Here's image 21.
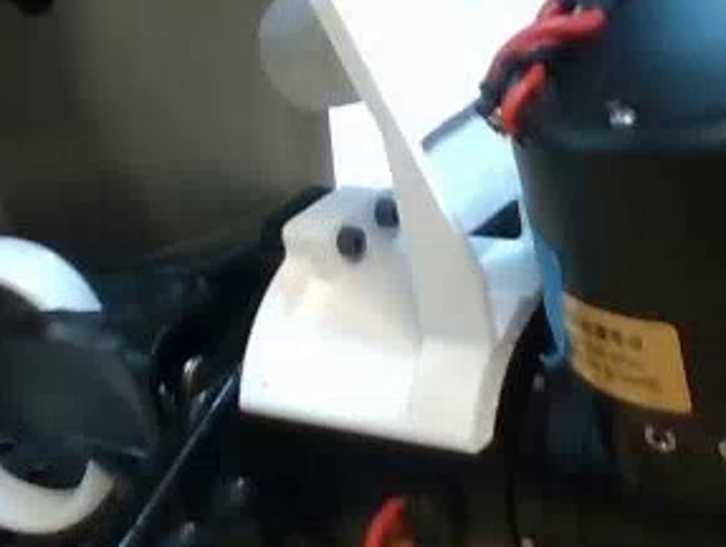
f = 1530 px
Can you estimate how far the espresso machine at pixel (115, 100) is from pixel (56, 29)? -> roughly 3.2 centimeters
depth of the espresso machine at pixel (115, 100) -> roughly 45.3 centimeters
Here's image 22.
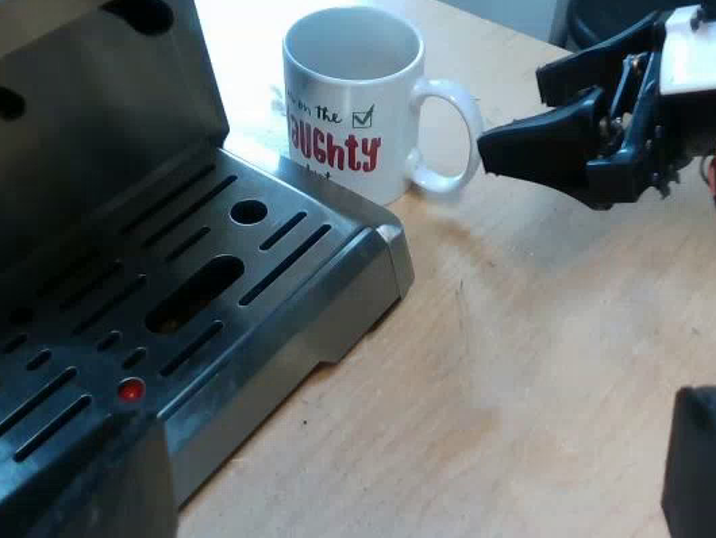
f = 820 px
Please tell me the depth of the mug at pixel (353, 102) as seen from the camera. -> roughly 44.3 centimeters
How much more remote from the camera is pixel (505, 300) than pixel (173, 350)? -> roughly 9.9 centimeters
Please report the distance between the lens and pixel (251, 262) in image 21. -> roughly 31.4 centimeters
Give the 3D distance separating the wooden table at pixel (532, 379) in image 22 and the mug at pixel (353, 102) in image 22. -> roughly 17.5 centimeters
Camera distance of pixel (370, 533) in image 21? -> roughly 26.0 centimeters
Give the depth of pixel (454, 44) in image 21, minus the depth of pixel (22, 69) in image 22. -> -9.4 centimeters
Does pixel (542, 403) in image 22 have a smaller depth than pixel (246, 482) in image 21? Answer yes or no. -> no
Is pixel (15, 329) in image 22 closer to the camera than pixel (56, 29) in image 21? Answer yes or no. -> yes
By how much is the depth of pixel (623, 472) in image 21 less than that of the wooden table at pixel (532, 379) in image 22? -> 18.2 centimeters
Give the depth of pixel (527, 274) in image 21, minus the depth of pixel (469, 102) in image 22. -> -21.3 centimeters
